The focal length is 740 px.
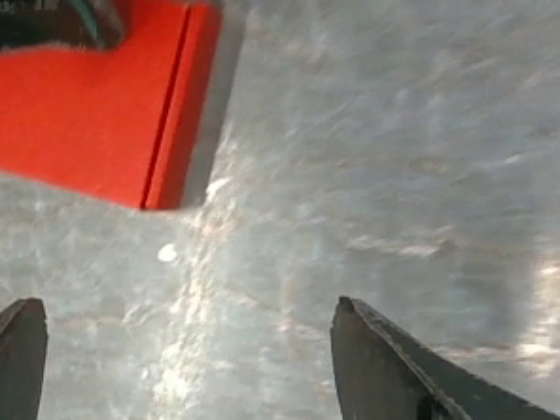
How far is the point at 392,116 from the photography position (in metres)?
0.280

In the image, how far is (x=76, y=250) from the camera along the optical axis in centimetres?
31.6

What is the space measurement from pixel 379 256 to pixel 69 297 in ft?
0.447

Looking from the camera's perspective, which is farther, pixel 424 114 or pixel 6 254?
pixel 6 254

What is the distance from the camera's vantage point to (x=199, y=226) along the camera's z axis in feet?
0.988

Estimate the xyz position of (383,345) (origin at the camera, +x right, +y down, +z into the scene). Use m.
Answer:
(0.016, 0.021, 0.117)

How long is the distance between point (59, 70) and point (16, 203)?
0.233 feet

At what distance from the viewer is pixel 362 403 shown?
12.8 centimetres

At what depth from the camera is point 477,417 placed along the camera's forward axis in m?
0.089

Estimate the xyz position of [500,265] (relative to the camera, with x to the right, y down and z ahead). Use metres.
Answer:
(0.077, 0.020, 0.272)

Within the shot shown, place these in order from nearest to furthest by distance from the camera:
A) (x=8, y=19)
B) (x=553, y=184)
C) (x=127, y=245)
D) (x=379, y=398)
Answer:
(x=379, y=398)
(x=8, y=19)
(x=553, y=184)
(x=127, y=245)

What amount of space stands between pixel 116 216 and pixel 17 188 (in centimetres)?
5.1

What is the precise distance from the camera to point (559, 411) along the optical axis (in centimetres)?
26.9

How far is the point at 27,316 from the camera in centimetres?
13.0

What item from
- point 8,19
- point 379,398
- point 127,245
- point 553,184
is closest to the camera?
point 379,398

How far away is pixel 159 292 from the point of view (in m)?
0.307

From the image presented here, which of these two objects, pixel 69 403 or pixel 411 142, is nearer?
pixel 411 142

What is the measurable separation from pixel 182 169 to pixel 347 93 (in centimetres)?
7.1

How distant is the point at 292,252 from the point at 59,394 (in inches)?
4.95

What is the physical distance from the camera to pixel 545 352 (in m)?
0.269

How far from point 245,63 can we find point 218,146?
1.36 inches

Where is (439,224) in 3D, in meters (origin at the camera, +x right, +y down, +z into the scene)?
(0.057, 0.005, 0.277)
